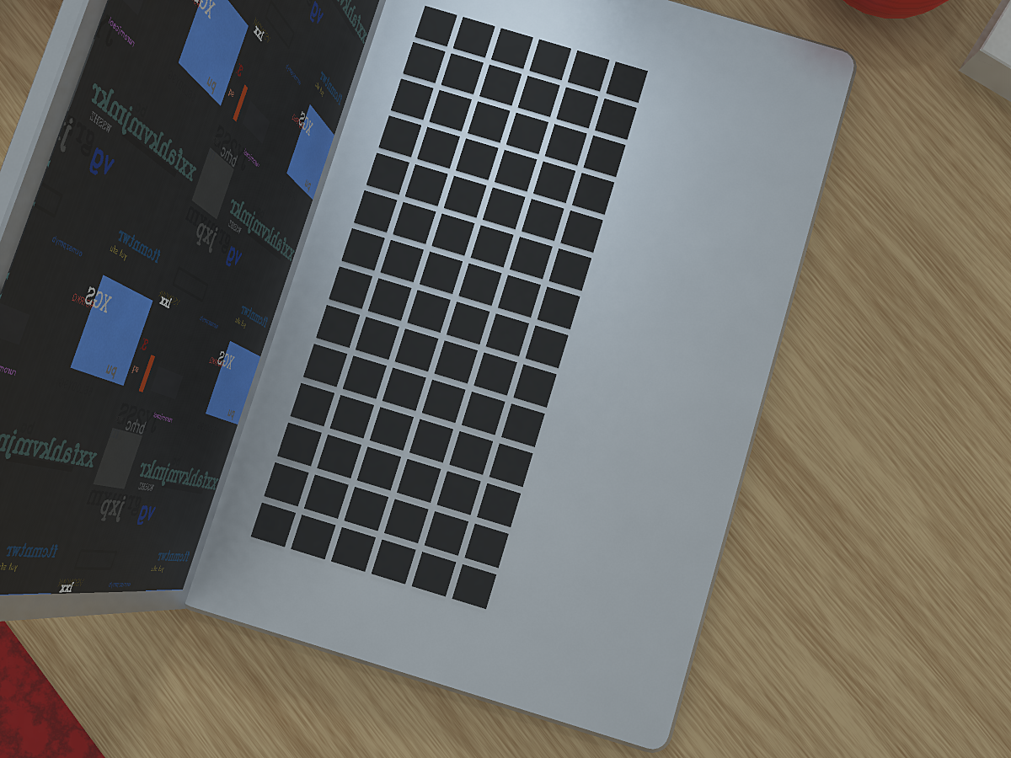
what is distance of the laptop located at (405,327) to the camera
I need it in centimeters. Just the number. 52.7
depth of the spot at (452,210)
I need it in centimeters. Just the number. 53.4
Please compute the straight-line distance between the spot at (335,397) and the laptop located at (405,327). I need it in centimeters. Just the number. 4.5
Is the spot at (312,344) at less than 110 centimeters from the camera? Yep.
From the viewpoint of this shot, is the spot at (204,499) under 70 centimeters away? Yep.
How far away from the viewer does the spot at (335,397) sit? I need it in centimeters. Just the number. 52.3
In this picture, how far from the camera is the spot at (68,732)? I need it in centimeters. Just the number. 123.1
